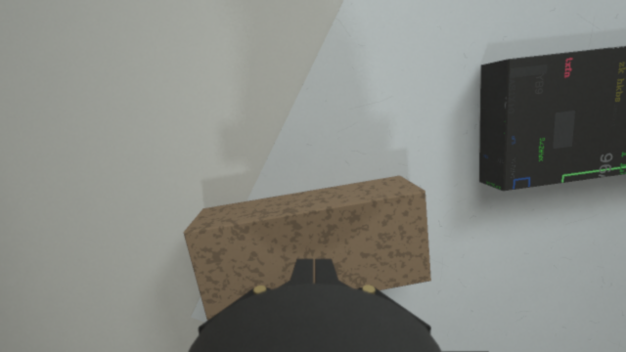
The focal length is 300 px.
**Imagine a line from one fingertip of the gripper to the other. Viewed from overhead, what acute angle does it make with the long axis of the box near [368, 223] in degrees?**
8

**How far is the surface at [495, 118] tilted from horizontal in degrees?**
90

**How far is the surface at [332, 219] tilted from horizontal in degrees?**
0

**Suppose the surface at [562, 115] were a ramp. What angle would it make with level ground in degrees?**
0

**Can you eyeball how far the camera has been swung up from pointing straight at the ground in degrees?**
14

